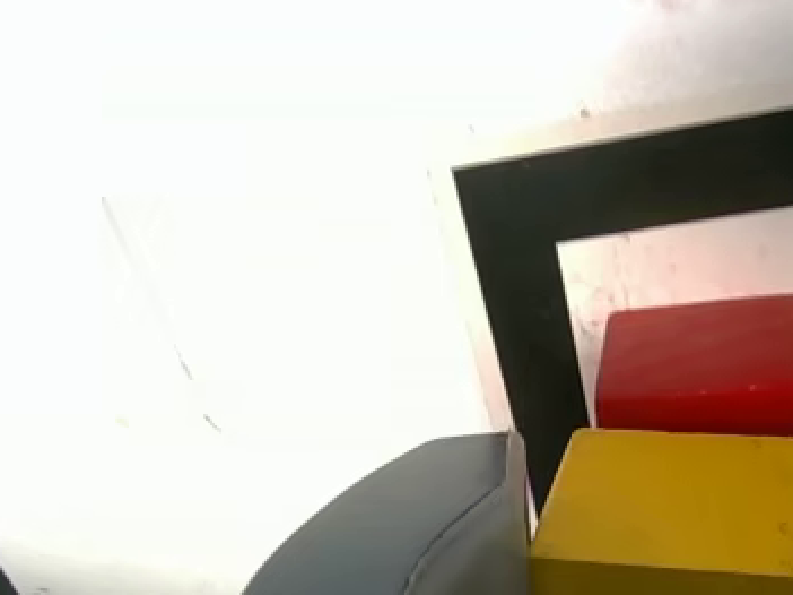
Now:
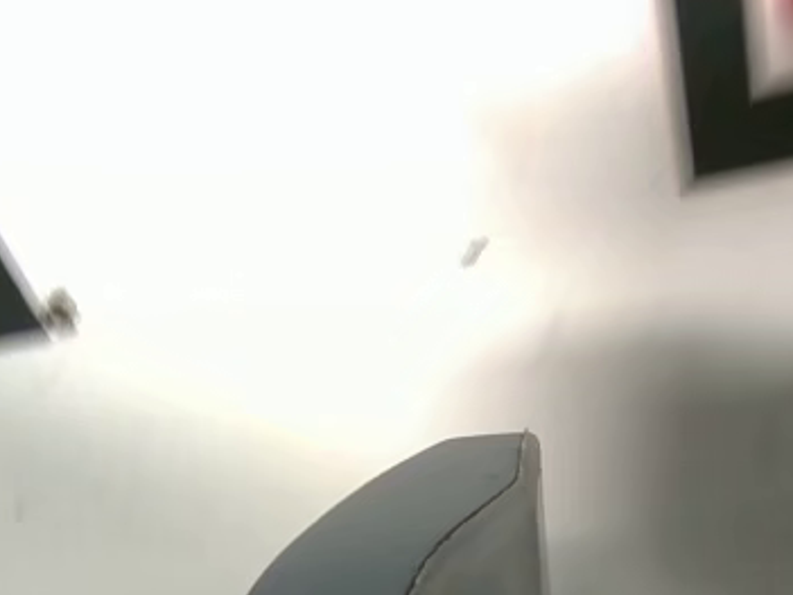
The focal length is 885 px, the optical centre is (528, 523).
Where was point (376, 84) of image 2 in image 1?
[287, 478]
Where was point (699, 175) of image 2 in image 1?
hidden
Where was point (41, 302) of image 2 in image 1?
[25, 592]
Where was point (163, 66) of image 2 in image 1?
[116, 452]
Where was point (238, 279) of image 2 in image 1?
[183, 593]
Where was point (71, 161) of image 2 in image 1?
[45, 505]
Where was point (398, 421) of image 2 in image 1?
out of view
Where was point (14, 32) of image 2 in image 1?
out of view
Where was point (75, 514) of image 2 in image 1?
out of view
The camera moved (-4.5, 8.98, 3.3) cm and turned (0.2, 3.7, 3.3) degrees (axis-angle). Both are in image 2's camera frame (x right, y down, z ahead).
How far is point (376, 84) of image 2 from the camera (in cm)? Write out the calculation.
Same point in image 1: (287, 478)
Lens distortion: small
With the camera's turn undone = (287, 478) rotated by (-0.2, -3.7, -3.3) degrees = (222, 496)
Shift in y = 496 - 84 = 412 px
Pixels from centre = 496 - 523 = -27 px
Depth = (focal length * move down - pixels from centre * move ahead) / shift = (885 * 8.98 - (-27) * 3.3) / 412 = (7947.3 - (-89.1)) / 412 = 8036.4 / 412 = 19.5 cm
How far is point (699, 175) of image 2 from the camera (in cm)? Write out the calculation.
Same point in image 1: hidden, so can't triangulate
Estimated depth: about 20.1 cm
